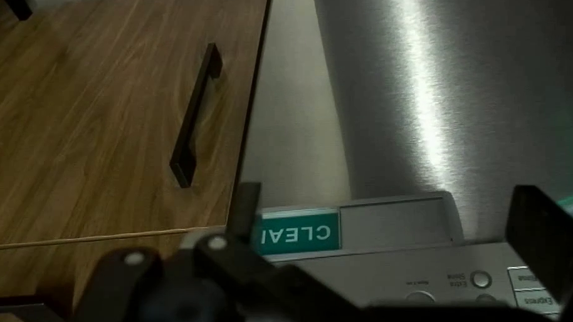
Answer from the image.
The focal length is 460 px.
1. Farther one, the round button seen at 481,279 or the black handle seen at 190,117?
black handle
